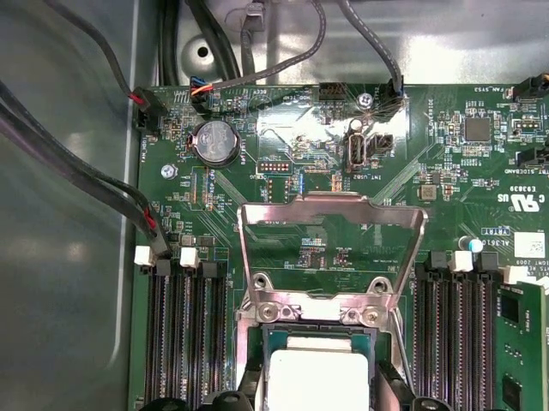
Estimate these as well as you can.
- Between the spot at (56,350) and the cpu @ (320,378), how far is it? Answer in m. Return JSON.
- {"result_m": 0.104}
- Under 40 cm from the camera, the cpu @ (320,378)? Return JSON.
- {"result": true}
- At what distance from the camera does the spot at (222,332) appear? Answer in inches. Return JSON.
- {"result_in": 6.2}
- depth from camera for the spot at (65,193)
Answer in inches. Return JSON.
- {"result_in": 4.8}
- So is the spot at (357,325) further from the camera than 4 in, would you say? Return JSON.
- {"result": true}
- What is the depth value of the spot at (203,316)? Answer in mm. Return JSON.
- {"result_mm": 160}
